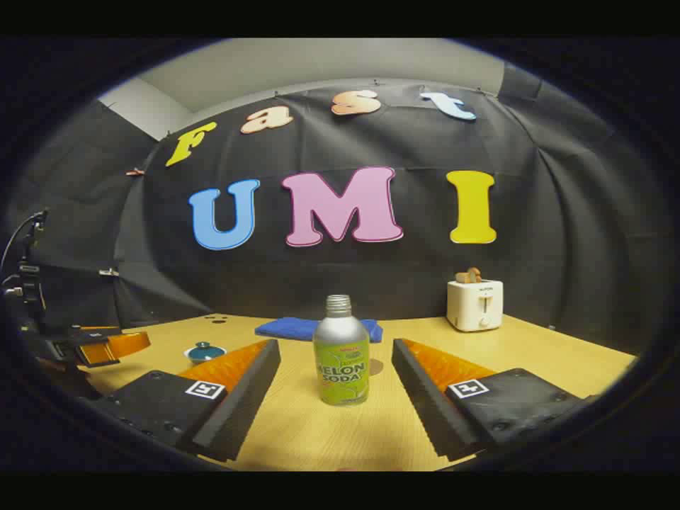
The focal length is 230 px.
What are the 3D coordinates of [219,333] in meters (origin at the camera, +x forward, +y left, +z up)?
(0.557, 0.357, -0.262)

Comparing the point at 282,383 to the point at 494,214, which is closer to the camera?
the point at 282,383

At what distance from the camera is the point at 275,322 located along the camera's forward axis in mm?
664

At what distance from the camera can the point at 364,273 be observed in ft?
2.36

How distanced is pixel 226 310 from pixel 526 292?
1.19 metres

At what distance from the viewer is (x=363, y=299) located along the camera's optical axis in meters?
0.73

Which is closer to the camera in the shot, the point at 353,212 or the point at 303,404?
the point at 303,404

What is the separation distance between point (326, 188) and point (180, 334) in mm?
701

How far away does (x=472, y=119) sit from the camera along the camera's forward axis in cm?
64.3

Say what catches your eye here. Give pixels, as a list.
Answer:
- worktop (305, 432)
- water bottle (342, 353)

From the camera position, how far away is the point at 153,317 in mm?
630

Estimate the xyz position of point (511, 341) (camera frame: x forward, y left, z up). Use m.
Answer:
(0.361, -0.397, -0.221)

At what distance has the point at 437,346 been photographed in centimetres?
44.4

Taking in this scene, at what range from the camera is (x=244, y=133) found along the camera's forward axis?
0.71m

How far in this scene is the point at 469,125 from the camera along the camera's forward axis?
647 millimetres

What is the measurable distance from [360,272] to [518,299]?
642mm

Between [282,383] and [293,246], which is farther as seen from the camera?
[293,246]

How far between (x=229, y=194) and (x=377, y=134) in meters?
0.59
